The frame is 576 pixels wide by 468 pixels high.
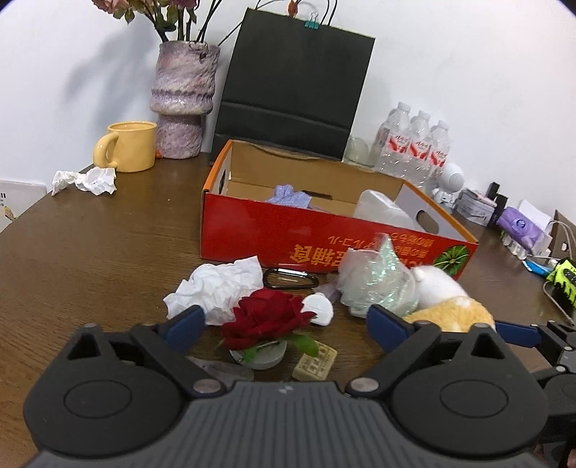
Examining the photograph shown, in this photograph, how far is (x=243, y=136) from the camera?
0.482 m

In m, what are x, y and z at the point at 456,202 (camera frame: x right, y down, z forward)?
(0.527, -0.121, 0.709)

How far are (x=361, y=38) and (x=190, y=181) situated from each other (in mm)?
413

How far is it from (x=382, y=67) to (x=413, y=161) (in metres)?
0.243

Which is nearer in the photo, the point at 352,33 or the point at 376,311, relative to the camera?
the point at 376,311

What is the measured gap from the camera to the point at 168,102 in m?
0.418

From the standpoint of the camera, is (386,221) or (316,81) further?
(316,81)

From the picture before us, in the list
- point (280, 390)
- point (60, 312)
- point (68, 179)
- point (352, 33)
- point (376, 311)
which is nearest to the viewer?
point (280, 390)

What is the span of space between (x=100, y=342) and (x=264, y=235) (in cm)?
18.3

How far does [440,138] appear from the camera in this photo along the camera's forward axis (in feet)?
1.858

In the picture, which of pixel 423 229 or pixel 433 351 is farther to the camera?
pixel 423 229

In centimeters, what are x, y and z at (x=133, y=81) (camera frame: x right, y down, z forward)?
(-36.9, -38.7, 48.6)

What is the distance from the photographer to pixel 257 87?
438mm

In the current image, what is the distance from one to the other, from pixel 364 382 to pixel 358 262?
0.545 feet

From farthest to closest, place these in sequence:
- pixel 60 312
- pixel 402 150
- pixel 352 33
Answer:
pixel 402 150 → pixel 352 33 → pixel 60 312

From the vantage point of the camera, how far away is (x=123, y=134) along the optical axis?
35.8cm

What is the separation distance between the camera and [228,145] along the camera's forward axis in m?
0.365

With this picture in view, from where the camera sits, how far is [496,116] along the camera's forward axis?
22.04 inches

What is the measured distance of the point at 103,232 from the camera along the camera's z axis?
0.252 m

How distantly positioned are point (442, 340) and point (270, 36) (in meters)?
0.524

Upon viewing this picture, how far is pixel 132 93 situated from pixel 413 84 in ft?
2.260

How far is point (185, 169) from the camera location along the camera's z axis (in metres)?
0.463

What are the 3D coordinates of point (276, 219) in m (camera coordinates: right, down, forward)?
(-0.008, -0.020, 0.235)
